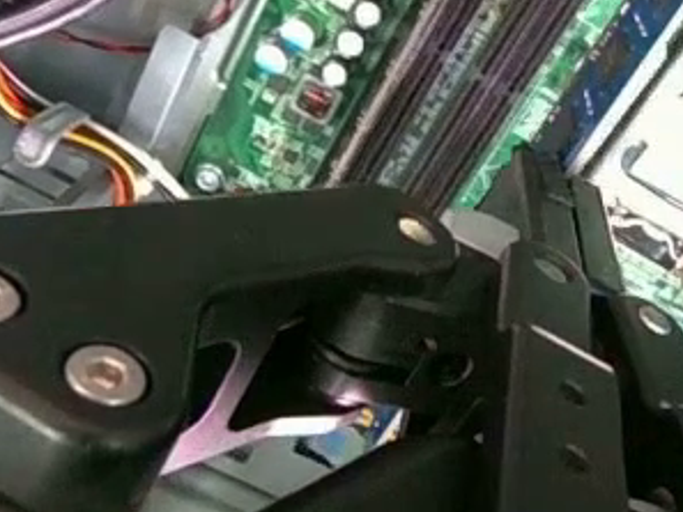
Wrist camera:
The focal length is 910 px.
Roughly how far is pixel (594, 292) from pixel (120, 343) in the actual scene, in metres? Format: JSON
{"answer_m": 0.074}
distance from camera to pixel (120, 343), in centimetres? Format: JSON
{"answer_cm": 8.1}
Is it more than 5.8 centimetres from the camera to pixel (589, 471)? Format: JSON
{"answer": true}
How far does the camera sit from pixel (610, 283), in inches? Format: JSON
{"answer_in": 5.3}
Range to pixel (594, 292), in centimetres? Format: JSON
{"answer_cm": 13.0}
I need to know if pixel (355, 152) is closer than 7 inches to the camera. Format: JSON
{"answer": false}
